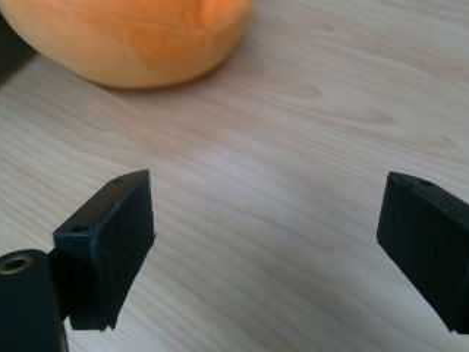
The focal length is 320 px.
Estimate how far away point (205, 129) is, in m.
0.206
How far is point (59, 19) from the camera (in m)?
0.160
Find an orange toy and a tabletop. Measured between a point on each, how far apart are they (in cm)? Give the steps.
Orange toy: at (125, 37), depth ≈ 16.4 cm
Tabletop: at (364, 88), depth ≈ 21.3 cm
Difference across the image ≈ 14.4 cm
Depth difference = 21.3 - 16.4 = 4.9 cm
Straight-line distance = √(difference across the image² + depth difference²) = √(14.4² + 4.9²) = 15.2 cm
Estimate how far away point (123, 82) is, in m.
0.196
